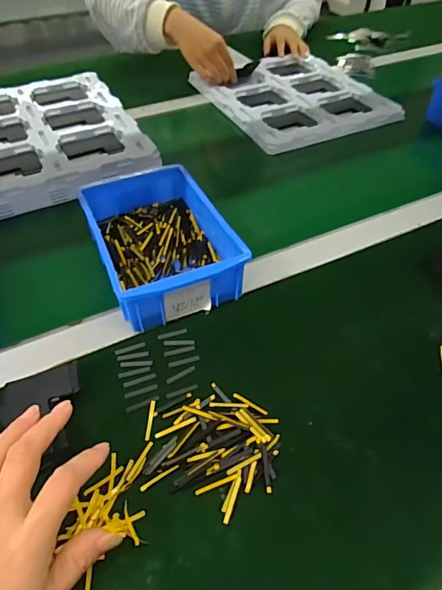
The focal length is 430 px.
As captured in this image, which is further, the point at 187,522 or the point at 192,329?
the point at 192,329

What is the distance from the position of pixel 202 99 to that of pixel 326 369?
0.608m

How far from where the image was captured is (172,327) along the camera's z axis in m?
0.432

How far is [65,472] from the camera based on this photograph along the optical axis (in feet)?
0.879

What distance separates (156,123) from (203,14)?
439 mm

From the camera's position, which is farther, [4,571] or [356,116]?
[356,116]

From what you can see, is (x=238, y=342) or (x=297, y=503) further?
(x=238, y=342)

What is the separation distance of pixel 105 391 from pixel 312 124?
58.7 cm

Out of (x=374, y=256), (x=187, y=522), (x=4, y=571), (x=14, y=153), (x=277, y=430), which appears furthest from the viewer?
(x=14, y=153)

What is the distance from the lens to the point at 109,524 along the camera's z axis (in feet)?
1.006

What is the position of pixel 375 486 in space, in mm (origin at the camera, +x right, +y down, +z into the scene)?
(118, 146, 325)

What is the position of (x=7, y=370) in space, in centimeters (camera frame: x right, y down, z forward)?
(-20.3, 7.2, 40.4)

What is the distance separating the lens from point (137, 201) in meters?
0.540

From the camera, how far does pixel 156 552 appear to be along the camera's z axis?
0.296 m

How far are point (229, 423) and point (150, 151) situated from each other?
426 mm

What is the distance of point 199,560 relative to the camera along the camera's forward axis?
0.293 metres

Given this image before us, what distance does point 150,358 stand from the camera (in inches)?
16.08

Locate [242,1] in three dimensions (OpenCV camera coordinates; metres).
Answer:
(0.059, -0.788, 1.145)

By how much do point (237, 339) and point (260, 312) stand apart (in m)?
0.044

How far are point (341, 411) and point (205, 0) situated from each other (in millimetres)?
1136

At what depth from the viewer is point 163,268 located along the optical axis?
0.486 meters

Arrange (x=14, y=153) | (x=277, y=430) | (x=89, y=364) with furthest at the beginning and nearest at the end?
(x=14, y=153) > (x=89, y=364) > (x=277, y=430)

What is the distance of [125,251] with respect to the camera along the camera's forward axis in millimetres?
499
